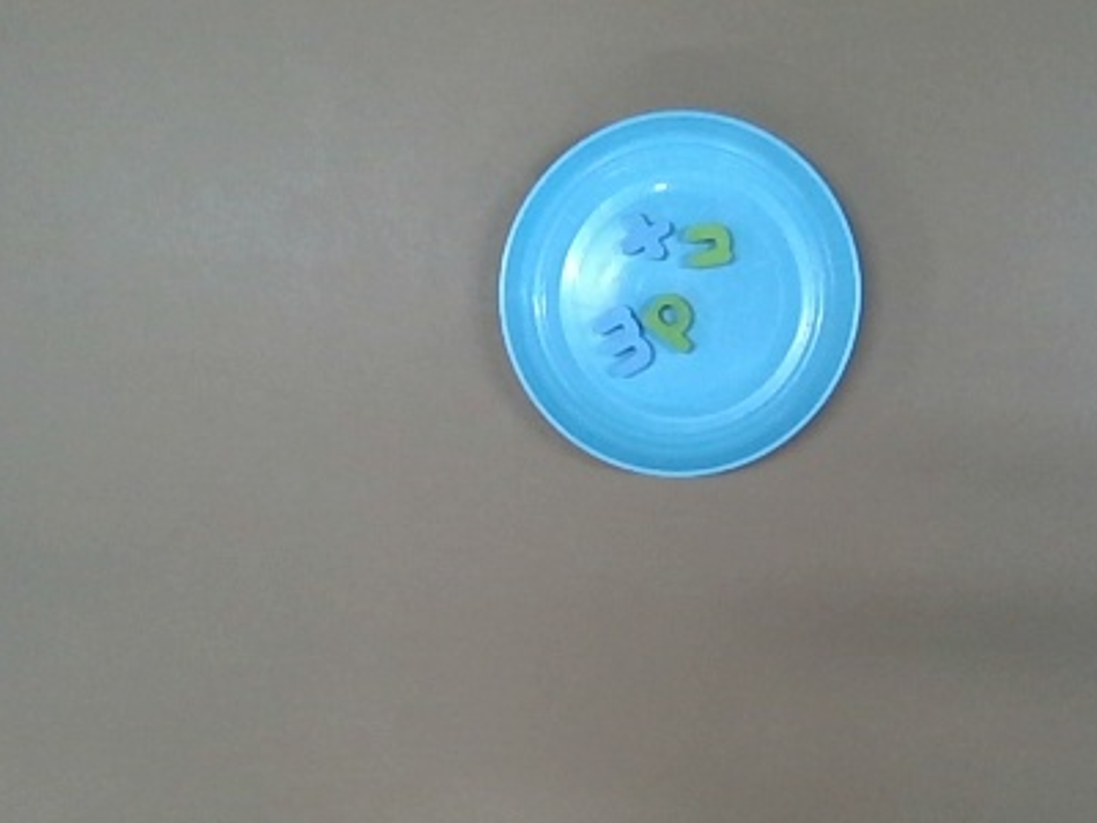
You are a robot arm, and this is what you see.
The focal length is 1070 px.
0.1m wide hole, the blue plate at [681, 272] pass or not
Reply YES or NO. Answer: NO.
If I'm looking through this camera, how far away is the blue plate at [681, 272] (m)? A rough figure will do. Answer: The blue plate at [681, 272] sits about 0.60m away.
